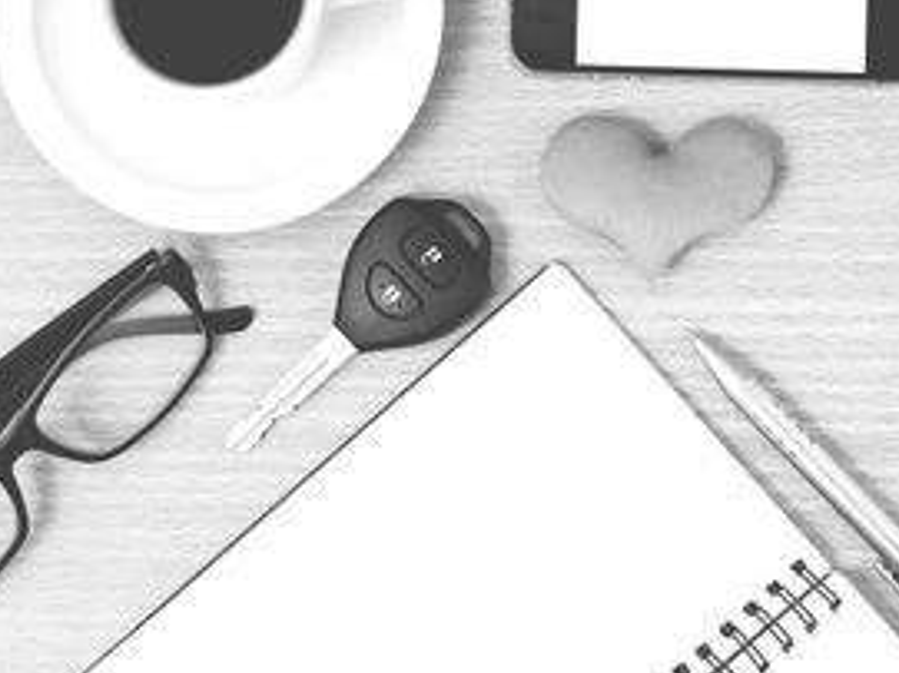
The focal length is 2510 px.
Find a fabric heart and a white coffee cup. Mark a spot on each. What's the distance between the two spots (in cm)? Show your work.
Fabric heart: pixel (661, 180), depth ≈ 72.6 cm
White coffee cup: pixel (296, 77), depth ≈ 69.8 cm
Gap across the image ≈ 10.9 cm
Depth gap = 72.6 − 69.8 = 2.8 cm
Distance = √(gap across the image² + depth gap²) = √(10.9² + 2.8²) = 11.3 cm
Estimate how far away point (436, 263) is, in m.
0.73
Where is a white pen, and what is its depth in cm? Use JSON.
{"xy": [870, 525], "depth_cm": 72.7}
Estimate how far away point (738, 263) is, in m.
0.74
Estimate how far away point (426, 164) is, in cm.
73.9
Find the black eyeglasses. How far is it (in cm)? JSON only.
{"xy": [8, 419], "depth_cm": 73.6}
